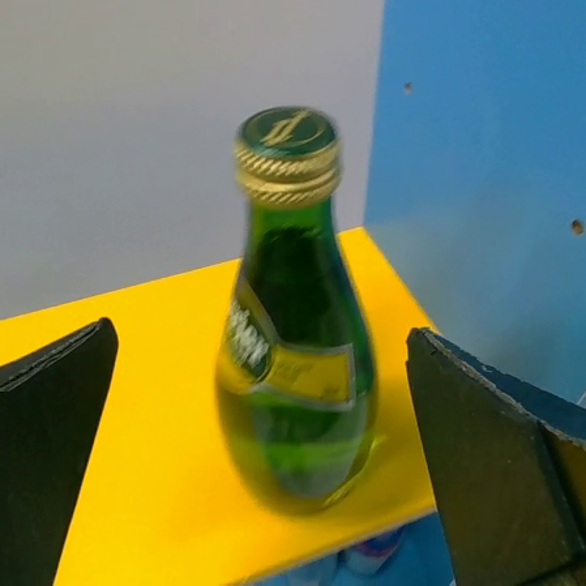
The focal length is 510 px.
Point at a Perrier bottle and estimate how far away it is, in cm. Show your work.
Location: (298, 386)
Edges: (227, 317), (355, 301)
Apparent size = √((355 - 227)² + (317 - 301)²) = 129 px
Actual size ≈ 4.2 cm
Distance from the camera = focal length · actual size / apparent size = 510 · 4.2 / 129 = 16.6 cm
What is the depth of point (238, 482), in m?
0.254
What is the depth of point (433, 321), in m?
0.320
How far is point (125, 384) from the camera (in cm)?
29.5
